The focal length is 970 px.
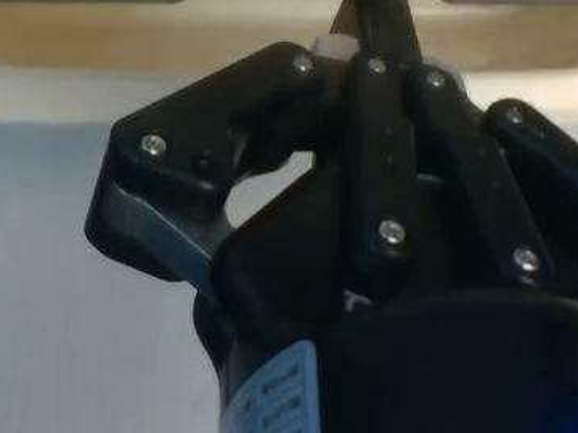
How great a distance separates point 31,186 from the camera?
51.4 cm

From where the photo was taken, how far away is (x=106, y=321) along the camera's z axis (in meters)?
0.54

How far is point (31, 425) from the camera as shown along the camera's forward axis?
0.56 metres

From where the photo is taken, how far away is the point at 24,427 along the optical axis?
1.841ft

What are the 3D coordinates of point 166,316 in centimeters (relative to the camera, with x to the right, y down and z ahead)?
(-6.8, 5.6, 54.2)

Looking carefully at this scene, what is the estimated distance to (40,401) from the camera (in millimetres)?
556

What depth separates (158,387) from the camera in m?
0.56

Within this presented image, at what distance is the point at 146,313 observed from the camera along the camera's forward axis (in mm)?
541

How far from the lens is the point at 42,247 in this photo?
20.68 inches

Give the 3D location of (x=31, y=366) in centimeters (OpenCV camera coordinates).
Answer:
(-14.5, 8.4, 54.9)

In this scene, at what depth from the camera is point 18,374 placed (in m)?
0.55
